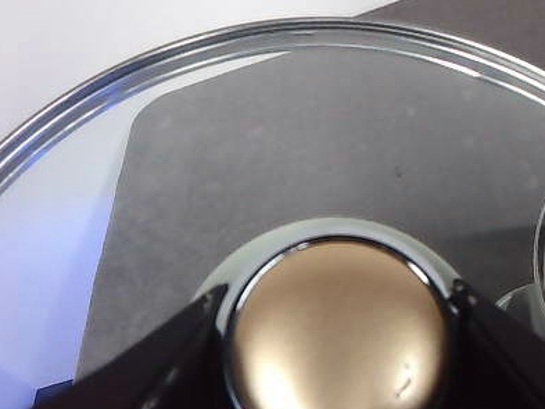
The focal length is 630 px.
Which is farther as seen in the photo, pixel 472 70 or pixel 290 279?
pixel 472 70

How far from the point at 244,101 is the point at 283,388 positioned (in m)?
0.73

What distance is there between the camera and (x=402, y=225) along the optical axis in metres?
0.58

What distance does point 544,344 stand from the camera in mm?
98

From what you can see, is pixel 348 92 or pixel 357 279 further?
pixel 348 92

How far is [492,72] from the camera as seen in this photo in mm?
159

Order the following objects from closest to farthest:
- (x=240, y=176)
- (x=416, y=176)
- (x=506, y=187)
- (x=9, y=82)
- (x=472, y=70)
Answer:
(x=472, y=70) → (x=506, y=187) → (x=416, y=176) → (x=240, y=176) → (x=9, y=82)

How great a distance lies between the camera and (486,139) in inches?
23.61

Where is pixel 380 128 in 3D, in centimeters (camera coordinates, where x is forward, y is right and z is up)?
(67.5, 11.7, 8.3)

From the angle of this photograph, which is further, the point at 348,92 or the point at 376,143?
the point at 348,92

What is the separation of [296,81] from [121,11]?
0.22m

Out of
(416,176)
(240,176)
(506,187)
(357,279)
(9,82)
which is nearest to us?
(357,279)

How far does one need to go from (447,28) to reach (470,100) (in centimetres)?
13.5

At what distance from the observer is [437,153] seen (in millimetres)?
615

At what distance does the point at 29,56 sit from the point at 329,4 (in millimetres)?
369

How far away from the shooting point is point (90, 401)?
8.9 cm

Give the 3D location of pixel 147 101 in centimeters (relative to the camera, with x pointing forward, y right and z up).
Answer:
(91.2, -17.6, 14.6)

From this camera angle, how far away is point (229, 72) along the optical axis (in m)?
0.87

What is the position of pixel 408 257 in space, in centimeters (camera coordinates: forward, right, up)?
(10.9, 2.4, -0.9)

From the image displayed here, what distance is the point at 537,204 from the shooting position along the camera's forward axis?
529mm

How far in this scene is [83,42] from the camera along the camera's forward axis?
2.581 ft

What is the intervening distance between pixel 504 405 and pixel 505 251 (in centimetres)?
44.7

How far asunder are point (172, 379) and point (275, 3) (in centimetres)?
72.0
